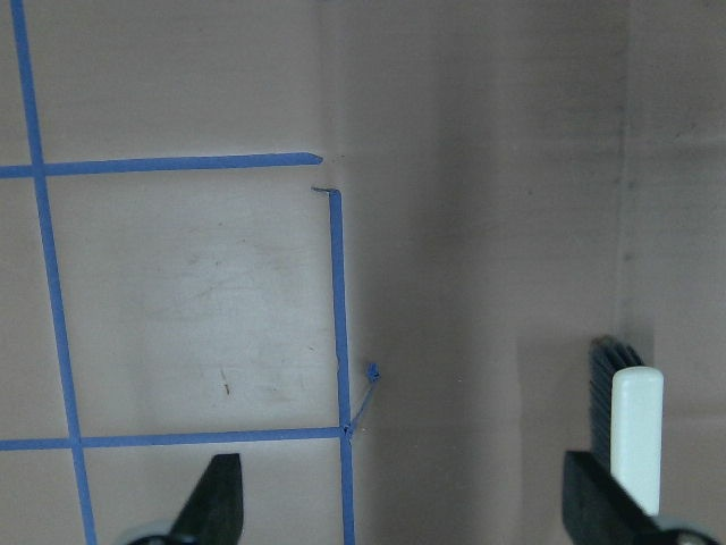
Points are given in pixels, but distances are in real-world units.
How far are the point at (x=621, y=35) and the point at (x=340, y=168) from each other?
24.7 centimeters
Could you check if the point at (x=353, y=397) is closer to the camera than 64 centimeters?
yes
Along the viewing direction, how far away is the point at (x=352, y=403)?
46.7 centimeters
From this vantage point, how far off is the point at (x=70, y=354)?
45.8 centimeters
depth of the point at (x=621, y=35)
41.7 centimeters
